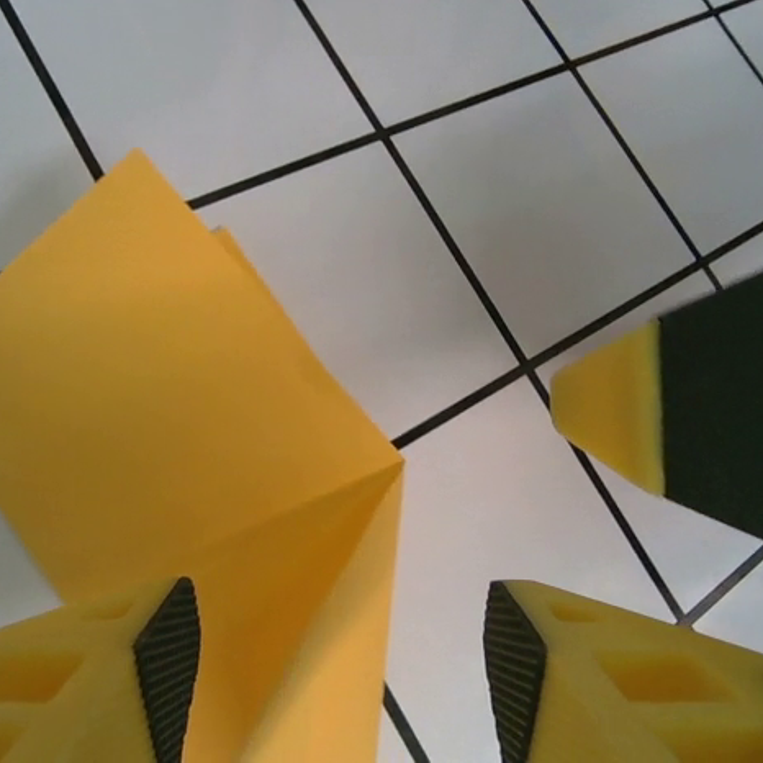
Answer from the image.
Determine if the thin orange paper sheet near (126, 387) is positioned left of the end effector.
Yep.
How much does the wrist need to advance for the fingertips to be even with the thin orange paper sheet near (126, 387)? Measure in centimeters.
8.8 centimeters.
